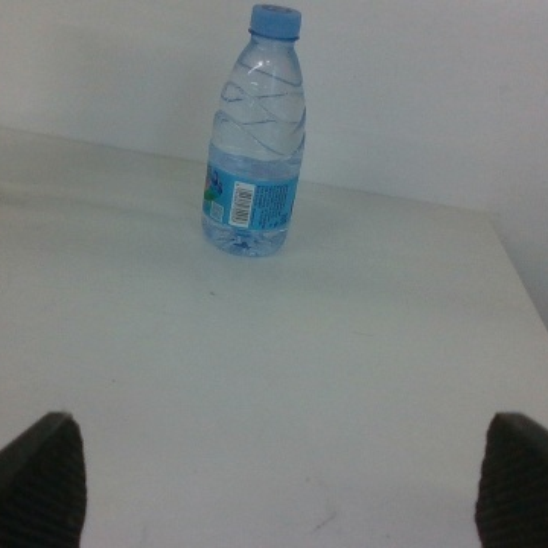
Tell me the distance from the viewpoint to the bottle at [256, 146].
45.1 cm
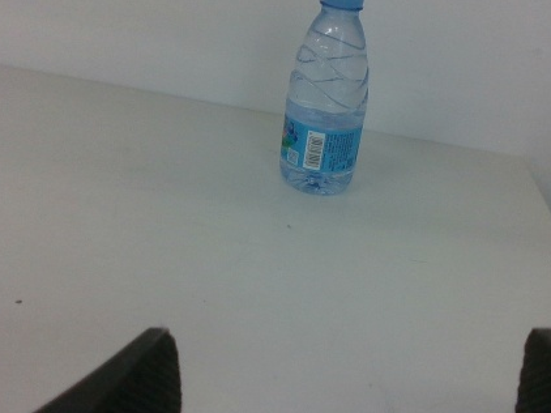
Tell me the distance from the viewpoint to the bottle.
44.7 cm
